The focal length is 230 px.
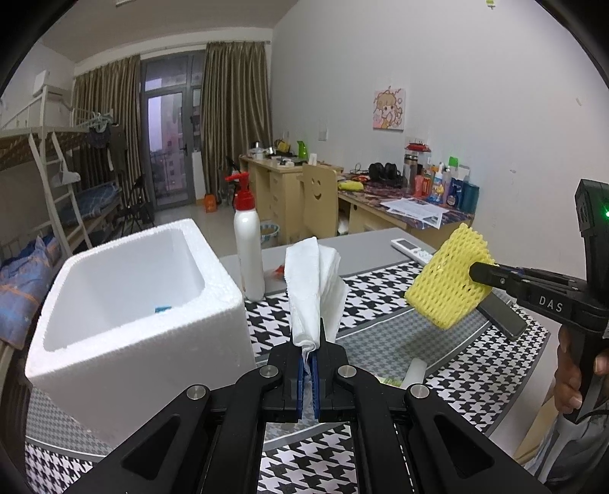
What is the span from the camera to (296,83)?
223.4 cm

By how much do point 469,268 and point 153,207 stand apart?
3836mm

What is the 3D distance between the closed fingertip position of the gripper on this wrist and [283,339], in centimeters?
19.2

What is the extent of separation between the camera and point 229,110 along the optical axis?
9.486ft

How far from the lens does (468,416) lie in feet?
0.606

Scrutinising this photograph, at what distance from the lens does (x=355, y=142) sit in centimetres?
167.0

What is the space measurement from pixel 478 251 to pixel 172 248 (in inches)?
12.67

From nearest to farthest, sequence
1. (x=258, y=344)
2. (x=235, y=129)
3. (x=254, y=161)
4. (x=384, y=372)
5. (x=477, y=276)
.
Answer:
(x=477, y=276) → (x=384, y=372) → (x=258, y=344) → (x=254, y=161) → (x=235, y=129)

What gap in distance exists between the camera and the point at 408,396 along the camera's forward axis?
0.211 feet

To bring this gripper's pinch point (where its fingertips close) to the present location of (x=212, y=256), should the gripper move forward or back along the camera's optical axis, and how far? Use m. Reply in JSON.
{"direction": "forward", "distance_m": 0.041}

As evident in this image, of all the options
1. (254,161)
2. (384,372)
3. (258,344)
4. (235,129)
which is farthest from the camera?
(235,129)

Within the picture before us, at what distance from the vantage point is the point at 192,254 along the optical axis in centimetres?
17.5

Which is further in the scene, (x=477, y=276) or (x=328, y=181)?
(x=328, y=181)

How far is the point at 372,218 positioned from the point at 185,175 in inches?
134.99

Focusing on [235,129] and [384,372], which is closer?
[384,372]

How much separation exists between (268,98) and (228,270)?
369.9 centimetres

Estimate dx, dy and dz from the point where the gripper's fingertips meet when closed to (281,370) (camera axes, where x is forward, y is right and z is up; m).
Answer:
(-0.048, -0.009, -0.006)

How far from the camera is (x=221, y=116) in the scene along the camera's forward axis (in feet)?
9.395

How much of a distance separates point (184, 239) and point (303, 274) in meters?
0.144

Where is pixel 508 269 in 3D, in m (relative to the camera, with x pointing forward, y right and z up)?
(0.147, 0.175, -0.004)

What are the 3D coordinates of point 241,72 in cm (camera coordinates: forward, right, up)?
(259.5, -100.4, 297.5)

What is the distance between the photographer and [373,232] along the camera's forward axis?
0.634 m

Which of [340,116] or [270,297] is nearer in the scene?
[270,297]

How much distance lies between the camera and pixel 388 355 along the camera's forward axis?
283 mm

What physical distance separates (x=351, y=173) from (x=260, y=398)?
1609 millimetres

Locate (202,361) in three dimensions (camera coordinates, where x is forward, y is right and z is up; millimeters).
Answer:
(127, -65, -61)

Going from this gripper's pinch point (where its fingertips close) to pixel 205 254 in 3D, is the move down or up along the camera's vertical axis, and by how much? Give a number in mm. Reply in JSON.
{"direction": "up", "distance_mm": 43}
